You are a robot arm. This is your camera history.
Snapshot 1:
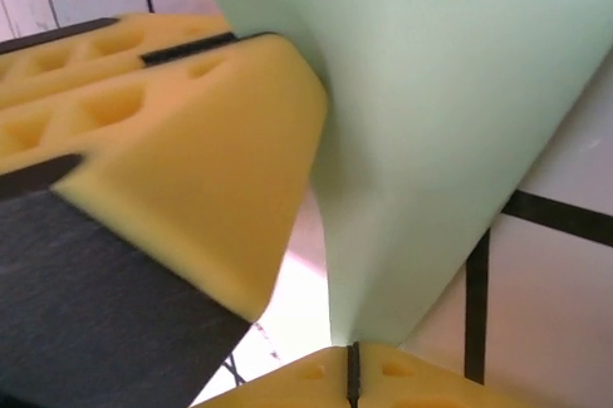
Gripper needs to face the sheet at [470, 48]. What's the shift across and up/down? Right by 0.01m, then up by 0.06m.
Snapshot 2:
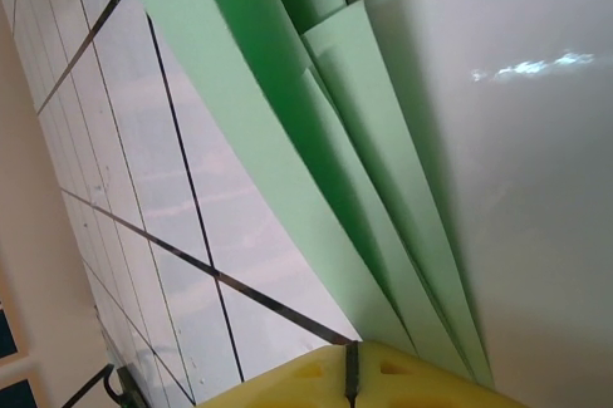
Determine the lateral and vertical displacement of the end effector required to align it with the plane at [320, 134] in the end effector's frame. Left by 0.01m, then up by 0.04m.
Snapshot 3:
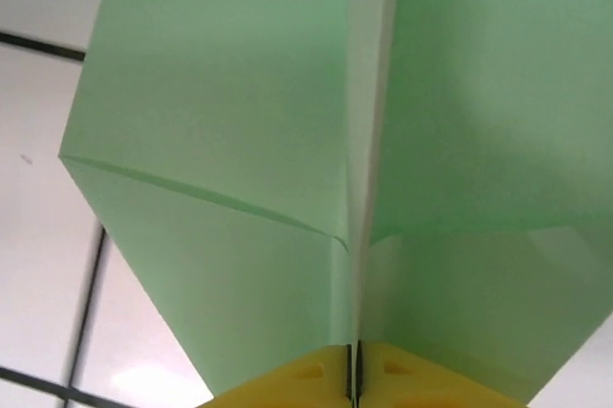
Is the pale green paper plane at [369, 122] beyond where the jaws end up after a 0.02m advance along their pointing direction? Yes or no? Yes.
